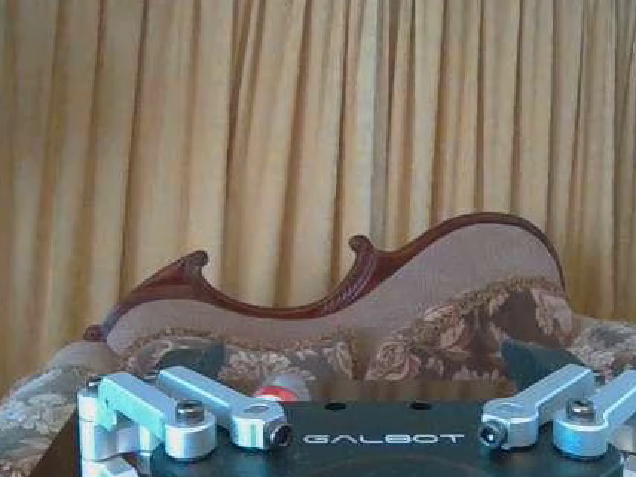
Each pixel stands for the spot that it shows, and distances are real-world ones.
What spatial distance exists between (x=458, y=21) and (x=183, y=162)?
1.428 m

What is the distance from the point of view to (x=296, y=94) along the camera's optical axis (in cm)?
255.4

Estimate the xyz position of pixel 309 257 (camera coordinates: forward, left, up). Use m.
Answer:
(2.590, 0.035, -0.083)

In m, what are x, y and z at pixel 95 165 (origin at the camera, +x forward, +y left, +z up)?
(2.420, 0.912, 0.301)

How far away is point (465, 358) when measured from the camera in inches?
72.37

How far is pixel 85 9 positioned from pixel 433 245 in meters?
1.691

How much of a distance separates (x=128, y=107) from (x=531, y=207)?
6.175 feet

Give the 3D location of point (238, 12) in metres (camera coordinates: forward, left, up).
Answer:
(2.482, 0.340, 0.970)

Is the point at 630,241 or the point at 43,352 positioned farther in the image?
the point at 630,241

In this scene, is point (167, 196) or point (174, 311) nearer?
point (174, 311)

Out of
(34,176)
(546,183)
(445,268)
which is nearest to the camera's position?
(445,268)

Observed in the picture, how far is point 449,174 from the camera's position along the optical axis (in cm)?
273.4

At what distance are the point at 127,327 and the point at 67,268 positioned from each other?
70.2 centimetres

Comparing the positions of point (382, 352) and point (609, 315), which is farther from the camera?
point (609, 315)

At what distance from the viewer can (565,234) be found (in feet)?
9.329

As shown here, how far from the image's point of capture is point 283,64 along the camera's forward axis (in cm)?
253.8

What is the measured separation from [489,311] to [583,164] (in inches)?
54.17

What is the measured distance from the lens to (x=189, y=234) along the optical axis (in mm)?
2513

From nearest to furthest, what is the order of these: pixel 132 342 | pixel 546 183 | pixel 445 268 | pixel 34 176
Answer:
1. pixel 132 342
2. pixel 445 268
3. pixel 34 176
4. pixel 546 183

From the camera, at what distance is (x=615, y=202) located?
2.857m

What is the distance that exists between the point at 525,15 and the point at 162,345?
7.411ft

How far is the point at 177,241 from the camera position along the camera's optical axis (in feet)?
8.258

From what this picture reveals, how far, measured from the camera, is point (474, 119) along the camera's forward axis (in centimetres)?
273.2
